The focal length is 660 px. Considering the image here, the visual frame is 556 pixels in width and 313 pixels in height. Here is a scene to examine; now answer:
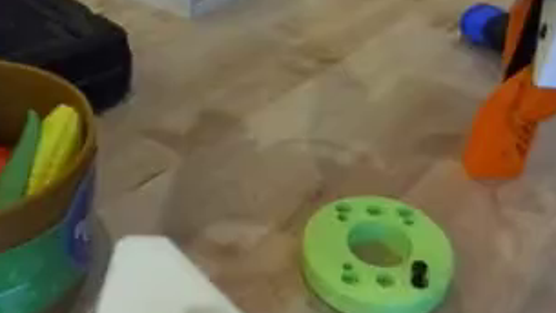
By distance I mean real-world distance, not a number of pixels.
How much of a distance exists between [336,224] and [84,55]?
21.4 cm

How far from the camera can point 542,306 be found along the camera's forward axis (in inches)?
14.92

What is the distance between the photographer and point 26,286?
0.987 feet

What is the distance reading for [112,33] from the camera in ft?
1.574

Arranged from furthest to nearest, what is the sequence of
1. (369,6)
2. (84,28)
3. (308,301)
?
(369,6) → (84,28) → (308,301)

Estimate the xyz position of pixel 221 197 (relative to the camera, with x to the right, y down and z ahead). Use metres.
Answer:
(-0.037, 0.027, 0.436)

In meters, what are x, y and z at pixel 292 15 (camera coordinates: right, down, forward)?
(0.015, -0.141, 0.664)

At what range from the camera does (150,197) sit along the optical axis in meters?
0.430

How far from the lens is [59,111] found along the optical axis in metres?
0.332

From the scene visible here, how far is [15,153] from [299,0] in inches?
17.24

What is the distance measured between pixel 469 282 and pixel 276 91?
0.760 feet

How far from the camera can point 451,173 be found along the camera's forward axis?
47.4 cm

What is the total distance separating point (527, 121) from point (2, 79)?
1.056 feet

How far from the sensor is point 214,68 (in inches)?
22.44

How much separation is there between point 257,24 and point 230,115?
160 millimetres

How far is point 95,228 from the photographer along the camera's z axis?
40.3cm

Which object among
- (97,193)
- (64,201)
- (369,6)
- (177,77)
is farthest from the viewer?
(369,6)

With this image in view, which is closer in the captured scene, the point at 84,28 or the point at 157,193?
the point at 157,193

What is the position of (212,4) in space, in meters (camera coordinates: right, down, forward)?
(-0.065, -0.150, 0.660)

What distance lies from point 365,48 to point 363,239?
26.7 centimetres

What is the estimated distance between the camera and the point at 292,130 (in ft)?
1.652

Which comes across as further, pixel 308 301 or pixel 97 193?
pixel 97 193

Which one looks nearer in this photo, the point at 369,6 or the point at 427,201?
the point at 427,201
